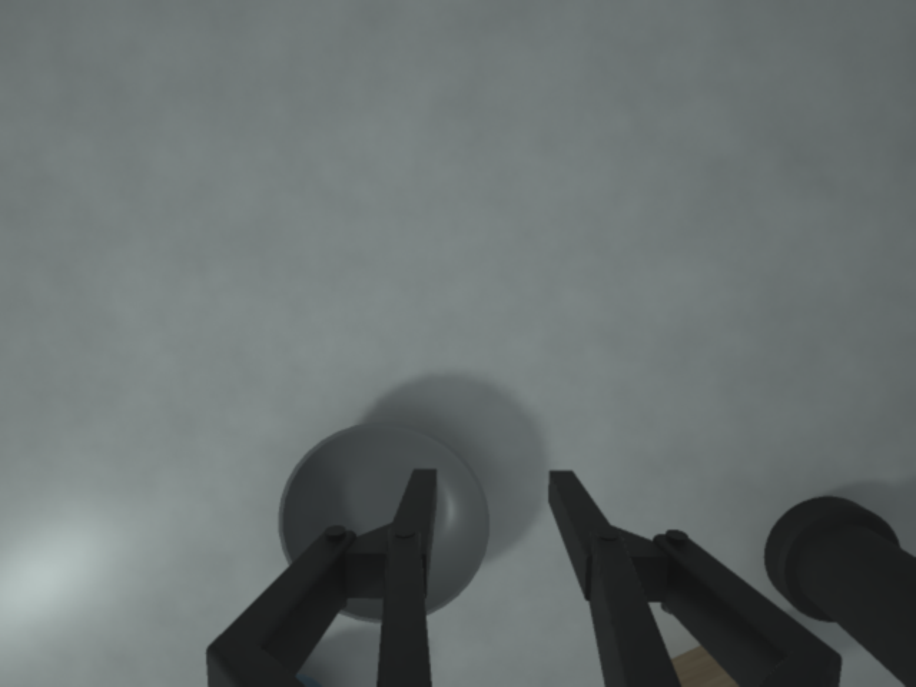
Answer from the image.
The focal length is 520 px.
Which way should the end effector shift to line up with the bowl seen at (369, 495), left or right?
Left!

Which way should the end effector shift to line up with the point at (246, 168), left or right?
Left!

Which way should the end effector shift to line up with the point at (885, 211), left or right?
Right!

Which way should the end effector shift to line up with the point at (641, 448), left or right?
Right!

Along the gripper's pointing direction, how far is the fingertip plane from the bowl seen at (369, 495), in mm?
Close to 213 mm.

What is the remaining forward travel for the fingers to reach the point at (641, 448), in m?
Approx. 0.22 m.

